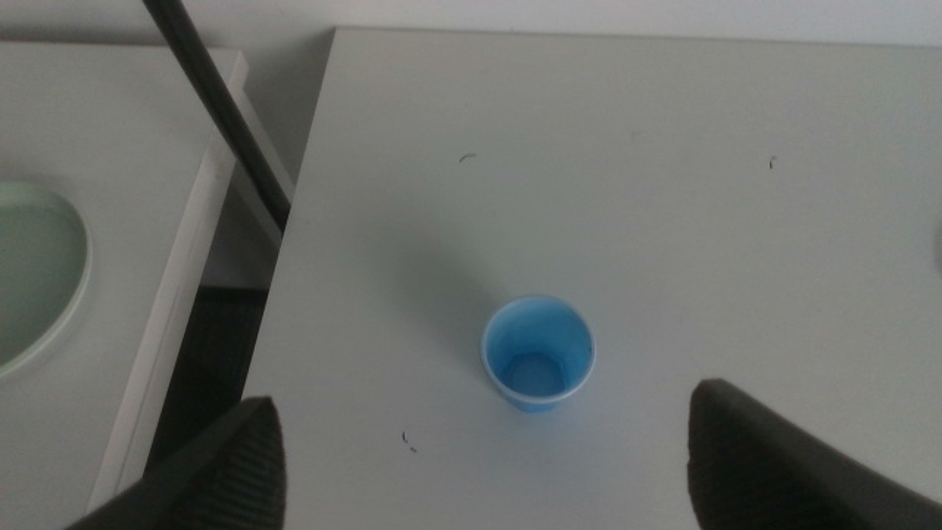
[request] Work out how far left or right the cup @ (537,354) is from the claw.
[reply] The off-center distance of the cup @ (537,354) from the gripper centerline is 45mm right.
